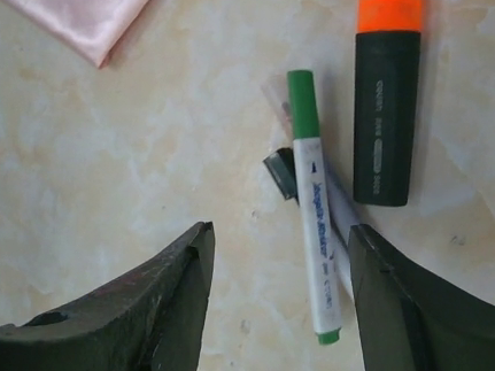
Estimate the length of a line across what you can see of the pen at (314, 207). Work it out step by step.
Physical span ≈ 12.1 cm
Endpoints: (299, 71), (329, 343)
Span in pixels = √((329 − 299)² + (343 − 71)²) = 274 px
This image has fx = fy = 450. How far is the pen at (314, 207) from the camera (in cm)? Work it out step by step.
Depth = focal length × physical span / span in pixels = 450 × 12.1 / 274 = 19.9 cm
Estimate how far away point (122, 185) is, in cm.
27.9
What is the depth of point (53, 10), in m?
0.281
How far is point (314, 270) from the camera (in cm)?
19.7
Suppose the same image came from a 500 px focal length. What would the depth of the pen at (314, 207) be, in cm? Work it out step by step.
Depth = focal length × physical span / span in pixels = 500 × 12.1 / 274 = 22.1 cm
